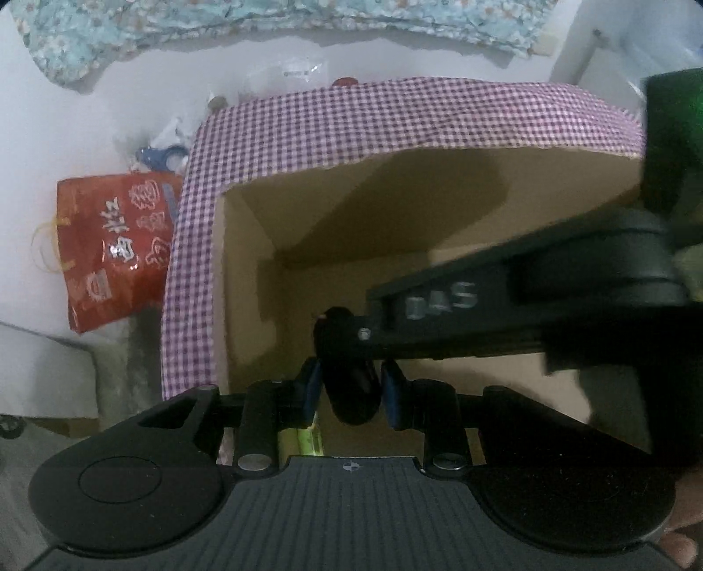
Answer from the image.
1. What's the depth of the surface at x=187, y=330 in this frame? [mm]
230 mm
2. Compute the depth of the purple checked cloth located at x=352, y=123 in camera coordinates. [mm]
284 mm
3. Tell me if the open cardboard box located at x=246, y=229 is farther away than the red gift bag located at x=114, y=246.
no
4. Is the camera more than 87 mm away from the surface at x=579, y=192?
yes
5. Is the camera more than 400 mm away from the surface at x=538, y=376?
no
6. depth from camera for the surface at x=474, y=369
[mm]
211 mm
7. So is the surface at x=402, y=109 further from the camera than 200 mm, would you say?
yes
